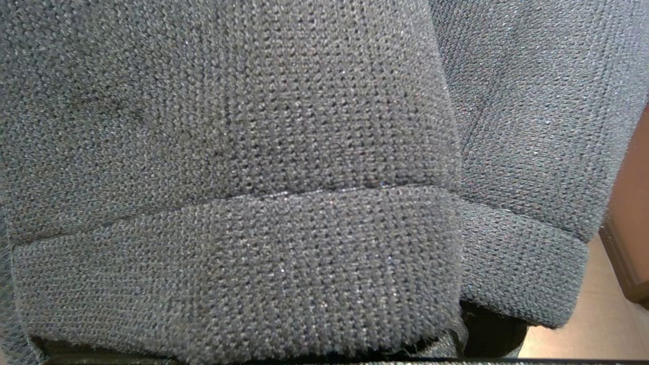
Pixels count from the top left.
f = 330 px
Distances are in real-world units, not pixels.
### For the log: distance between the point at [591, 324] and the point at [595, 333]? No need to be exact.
2 cm

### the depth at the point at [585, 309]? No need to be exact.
72 cm

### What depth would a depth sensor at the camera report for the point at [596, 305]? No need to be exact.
73 cm

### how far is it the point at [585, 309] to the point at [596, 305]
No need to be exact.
3 cm

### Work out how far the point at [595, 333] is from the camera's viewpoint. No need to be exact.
69 cm

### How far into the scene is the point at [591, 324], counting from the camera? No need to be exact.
71 cm

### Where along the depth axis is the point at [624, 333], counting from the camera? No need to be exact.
70 cm

